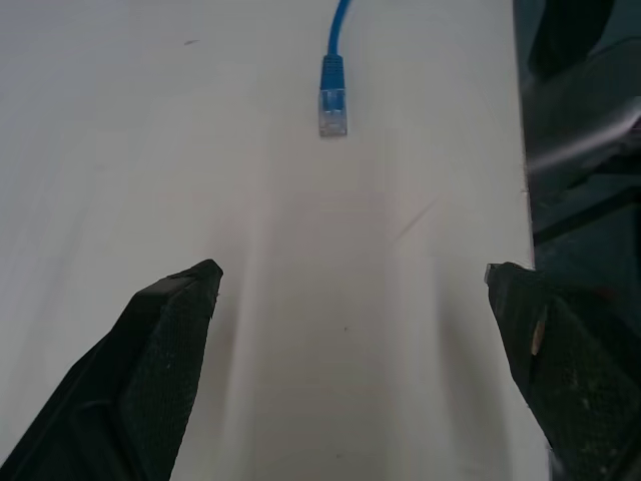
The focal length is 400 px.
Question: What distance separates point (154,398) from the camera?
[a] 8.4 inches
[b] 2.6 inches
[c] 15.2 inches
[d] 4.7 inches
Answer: [b] 2.6 inches

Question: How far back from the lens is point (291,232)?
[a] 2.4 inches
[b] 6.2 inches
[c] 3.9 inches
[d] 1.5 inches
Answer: [b] 6.2 inches

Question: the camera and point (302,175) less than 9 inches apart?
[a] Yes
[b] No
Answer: [a] Yes

